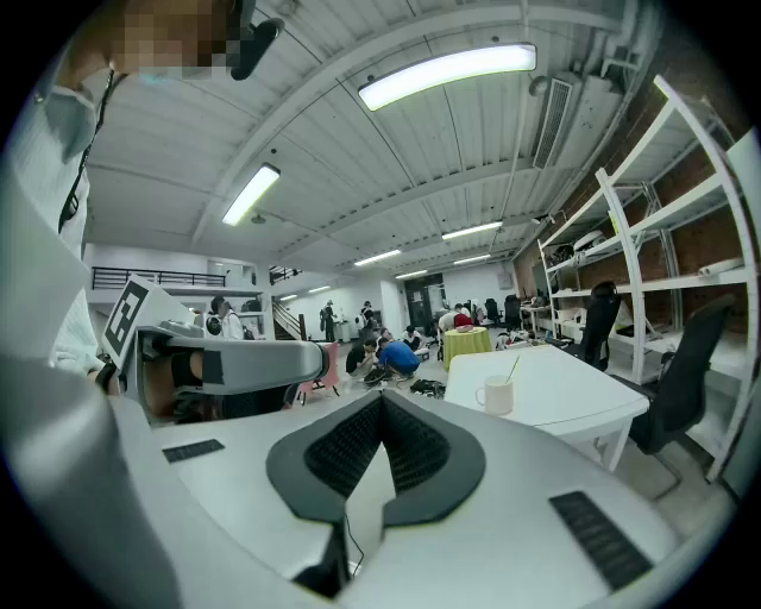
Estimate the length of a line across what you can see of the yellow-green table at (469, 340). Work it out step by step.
True size: about 68.7 cm
Endpoints: (443, 352), (488, 332)
Size in the image = sqrt((488 - 443)^2 + (352 - 332)^2) = 49 px
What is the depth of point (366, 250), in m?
4.93
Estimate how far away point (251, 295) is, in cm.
333.7
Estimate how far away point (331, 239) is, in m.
3.83
